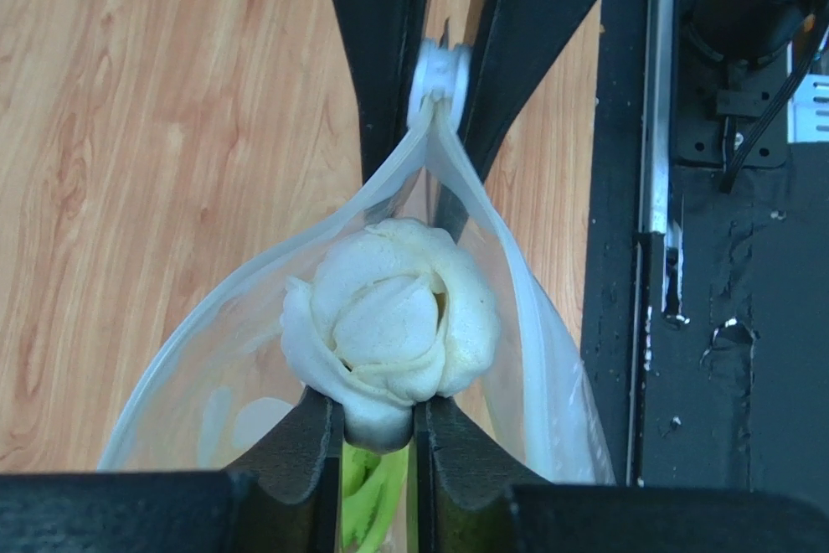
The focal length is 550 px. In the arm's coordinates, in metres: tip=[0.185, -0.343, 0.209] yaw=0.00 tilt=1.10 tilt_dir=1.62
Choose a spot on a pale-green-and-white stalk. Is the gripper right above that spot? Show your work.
Pale-green-and-white stalk: at (389, 315)
Where the gripper would land: (383, 376)
Error right in the image ≈ 0.006 m
Error up in the image ≈ 0.007 m
Image right, in the arm's axes = (cos(yaw), sin(yaw)) = (cos(0.00), sin(0.00)) = (1.000, 0.000)
Image up, in the arm's axes = (-sin(yaw), cos(yaw)) = (0.000, 1.000)
Move = error right × image right + error up × image up = 0.006 × (1.000, 0.000) + 0.007 × (0.000, 1.000) = (0.006, 0.007) m
Target = tip + move = (0.185, -0.343) + (0.006, 0.007) = (0.191, -0.336) m
Length of the move = √(0.006² + 0.007²) = 0.009 m
Lined up (within 0.02 m)? 0.009 < 0.02, so yes
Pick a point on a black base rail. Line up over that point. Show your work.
Black base rail: at (723, 315)
Where the gripper would land: (383, 376)
Error right in the image ≈ 0.192 m
Error up in the image ≈ 0.057 m
Image right, in the arm's axes = (cos(yaw), sin(yaw)) = (cos(0.00), sin(0.00)) = (1.000, 0.000)
Image up, in the arm's axes = (-sin(yaw), cos(yaw)) = (0.000, 1.000)
Move = error right × image right + error up × image up = 0.192 × (1.000, 0.000) + 0.057 × (0.000, 1.000) = (0.192, 0.057) m
Target = tip + move = (0.185, -0.343) + (0.192, 0.057) = (0.377, -0.286) m
Length of the move = √(0.192² + 0.057²) = 0.200 m
Lined up to begin with (within 0.02 m)? 0.200 ≥ 0.02, so no
